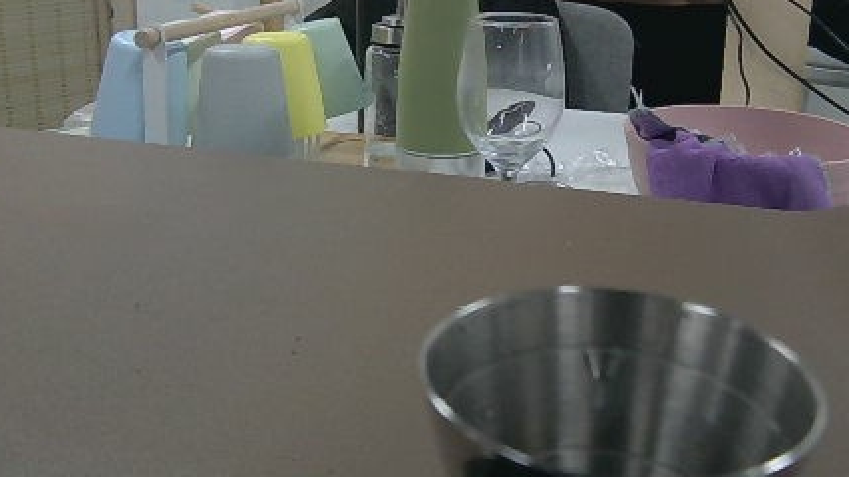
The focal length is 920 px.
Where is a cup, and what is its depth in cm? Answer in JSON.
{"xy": [627, 434], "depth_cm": 13.4}
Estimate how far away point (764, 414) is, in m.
0.120
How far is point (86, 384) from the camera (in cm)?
32.7
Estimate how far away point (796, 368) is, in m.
0.116
